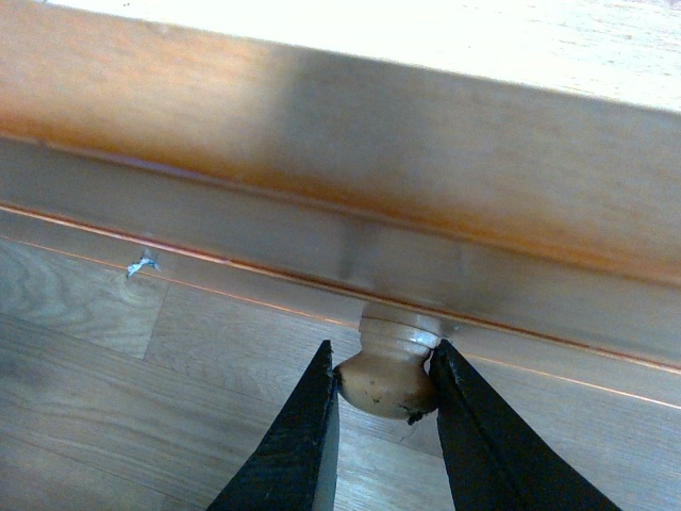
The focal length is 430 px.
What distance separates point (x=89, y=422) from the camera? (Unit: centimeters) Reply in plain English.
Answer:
Point (x=89, y=422) is at a depth of 40 centimeters.
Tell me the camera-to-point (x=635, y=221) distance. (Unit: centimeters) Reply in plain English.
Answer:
Relative to the camera, point (x=635, y=221) sits at a depth of 7 centimeters.
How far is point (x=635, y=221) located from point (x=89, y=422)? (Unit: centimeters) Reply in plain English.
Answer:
Point (x=635, y=221) and point (x=89, y=422) sit about 47 centimeters from each other.
